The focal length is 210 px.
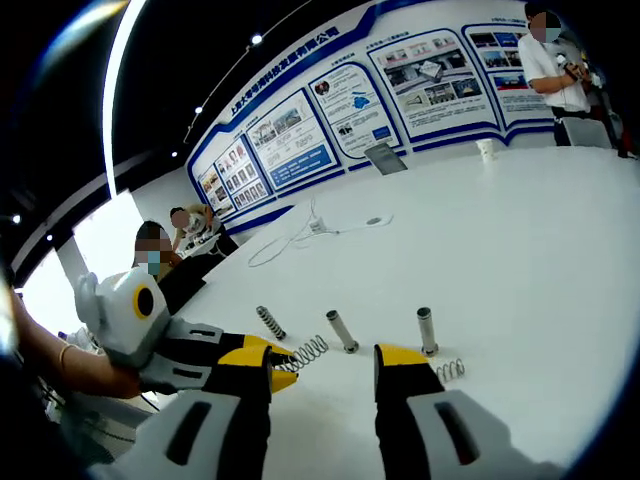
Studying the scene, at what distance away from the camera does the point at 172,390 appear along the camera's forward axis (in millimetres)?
104

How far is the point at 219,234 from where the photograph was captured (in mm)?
2197

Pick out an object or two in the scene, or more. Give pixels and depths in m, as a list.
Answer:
- loose spring (451, 371): 0.129 m

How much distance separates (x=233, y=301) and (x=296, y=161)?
2.45m

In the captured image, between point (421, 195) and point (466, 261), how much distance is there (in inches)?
13.78

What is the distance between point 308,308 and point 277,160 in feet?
9.06

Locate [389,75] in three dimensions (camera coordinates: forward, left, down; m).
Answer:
(1.436, -0.629, -1.648)

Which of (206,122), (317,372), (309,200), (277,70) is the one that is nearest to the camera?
(317,372)

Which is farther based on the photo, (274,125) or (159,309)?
(274,125)

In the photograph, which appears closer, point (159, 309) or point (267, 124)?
point (159, 309)

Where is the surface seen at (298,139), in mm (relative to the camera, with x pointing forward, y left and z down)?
(2349, 313, -1339)

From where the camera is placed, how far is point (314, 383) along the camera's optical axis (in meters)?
0.19

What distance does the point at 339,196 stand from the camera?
98.2 cm

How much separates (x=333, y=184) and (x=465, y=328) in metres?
2.49

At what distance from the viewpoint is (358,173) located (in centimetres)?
225.8

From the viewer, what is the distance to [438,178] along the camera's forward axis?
0.62 meters

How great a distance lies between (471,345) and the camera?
143 millimetres

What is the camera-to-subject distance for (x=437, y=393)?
0.193ft
